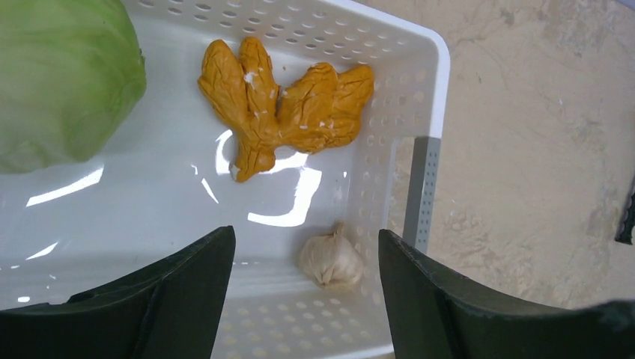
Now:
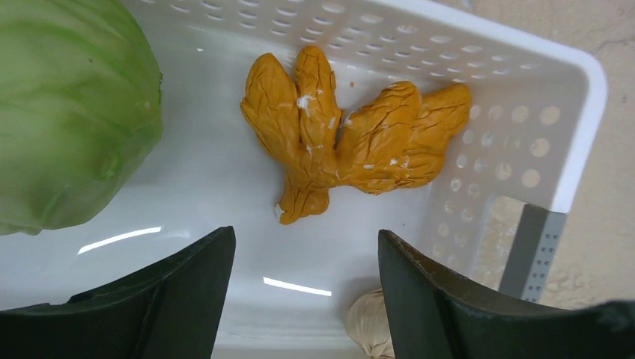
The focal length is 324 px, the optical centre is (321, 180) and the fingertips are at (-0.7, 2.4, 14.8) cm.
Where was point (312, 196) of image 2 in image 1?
[261, 154]
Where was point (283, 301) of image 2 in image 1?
[243, 251]
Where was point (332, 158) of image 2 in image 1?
[274, 123]
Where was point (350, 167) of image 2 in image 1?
[290, 128]
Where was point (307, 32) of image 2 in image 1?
[248, 23]
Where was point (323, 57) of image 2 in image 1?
[260, 45]
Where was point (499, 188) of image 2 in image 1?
[398, 132]
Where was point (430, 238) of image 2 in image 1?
[359, 185]
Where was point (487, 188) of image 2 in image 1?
[390, 135]
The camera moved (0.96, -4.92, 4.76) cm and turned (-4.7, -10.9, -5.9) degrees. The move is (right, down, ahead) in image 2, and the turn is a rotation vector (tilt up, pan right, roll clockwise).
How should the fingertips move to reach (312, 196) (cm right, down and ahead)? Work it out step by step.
In image 1: (261, 154)
Lens distortion: small
Without the rotation = (261, 154) rotated by (4.7, 10.9, 5.9) degrees = (327, 125)
Shift in y = 125 − 196 = -71 px
Pixels from centre = 125 − 180 = -55 px
Depth = (focal length × move down − pixels from centre × move ahead) ÷ shift = (324 × (-4.92) − (-55) × 4.76) ÷ (-71) = (-1594.08 − (-261.8)) ÷ (-71) = -1332.28 ÷ (-71) = 18.8 cm
Right of the camera = (x − centre x) × depth ÷ focal length = (312 − 321) × 18.8 ÷ 324 = -0.5 cm
Down from the camera = (y − centre y) × depth ÷ focal length = (196 − 180) × 18.8 ÷ 324 = 0.9 cm
From the fingertips = (right, down, depth) − fingertips = (-0.5, 0.9, 18.8) − (-0.7, 2.4, 14.8) = (0.2, -1.5, 4.0) cm
If I closed now, would that point be between the fingertips? no
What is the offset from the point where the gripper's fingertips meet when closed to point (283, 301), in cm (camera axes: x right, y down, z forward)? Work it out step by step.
In image 1: (243, 251)
Lens distortion: small
Without the rotation = (243, 251) rotated by (4.7, 10.9, 5.9) degrees = (301, 217)
Shift in y = 217 − 301 = -84 px
Pixels from centre = 217 − 180 = 37 px
Depth = (focal length × move down − pixels from centre × move ahead) ÷ shift = (324 × (-4.92) − 37 × 4.76) ÷ (-84) = (-1594.08 − 176.12) ÷ (-84) = -1770.2 ÷ (-84) = 21.1 cm
Right of the camera = (x − centre x) × depth ÷ focal length = (283 − 321) × 21.1 ÷ 324 = -2.5 cm
Down from the camera = (y − centre y) × depth ÷ focal length = (301 − 180) × 21.1 ÷ 324 = 7.9 cm
From the fingertips = (right, down, depth) − fingertips = (-2.5, 7.9, 21.1) − (-0.7, 2.4, 14.8) = (-1.8, 5.5, 6.3) cm
If I closed now, would that point be between the fingertips? no
